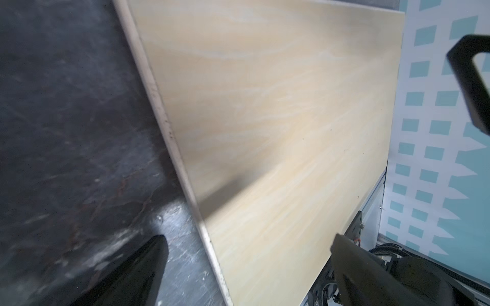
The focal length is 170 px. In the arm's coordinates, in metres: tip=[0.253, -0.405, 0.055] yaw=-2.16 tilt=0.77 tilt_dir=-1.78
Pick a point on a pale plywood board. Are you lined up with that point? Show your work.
Pale plywood board: at (269, 79)
Going straight down, the gripper lands at: (219, 220)
Error right in the image: about 0.039 m
Error up in the image: about 0.089 m
Image right, in the arm's axes = (cos(yaw), sin(yaw)) = (cos(-2.16), sin(-2.16)) = (-0.556, -0.831)
Image up, in the arm's axes = (-sin(yaw), cos(yaw)) = (0.831, -0.556)
Move = error right * image right + error up * image up = 0.039 * (-0.556, -0.831) + 0.089 * (0.831, -0.556) = (0.052, -0.082) m
New position = tip + move = (0.253, -0.405) + (0.052, -0.082) = (0.305, -0.487) m
Length of the move = sqrt(0.052^2 + (-0.082)^2) = 0.097 m
Lined up (within 0.02 m)? 0.097 >= 0.02, so no
